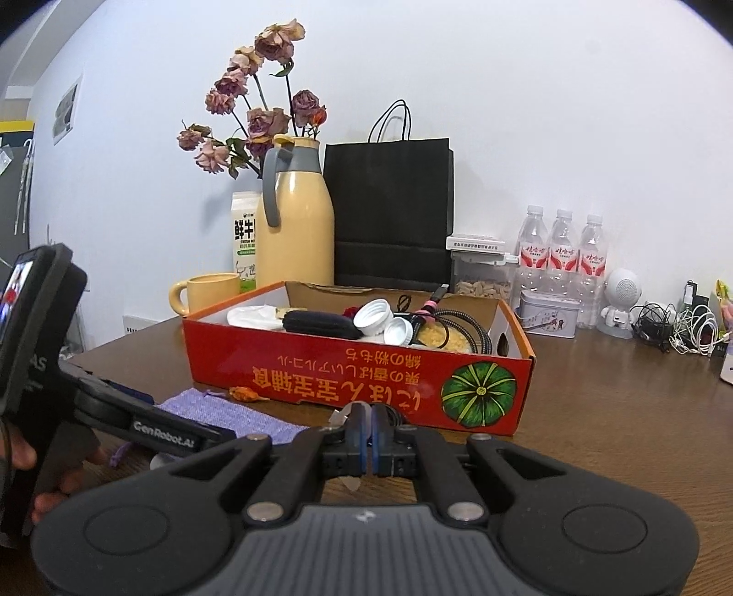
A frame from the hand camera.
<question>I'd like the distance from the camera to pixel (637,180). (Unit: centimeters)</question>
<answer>49.5cm.</answer>
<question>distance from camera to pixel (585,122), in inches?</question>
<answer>19.7in.</answer>
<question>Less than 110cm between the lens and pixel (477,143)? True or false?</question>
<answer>True.</answer>
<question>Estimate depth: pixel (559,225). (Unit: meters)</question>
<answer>0.576m.</answer>
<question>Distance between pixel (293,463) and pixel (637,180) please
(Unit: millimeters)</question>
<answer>801mm.</answer>
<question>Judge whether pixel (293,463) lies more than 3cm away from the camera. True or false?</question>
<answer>True.</answer>
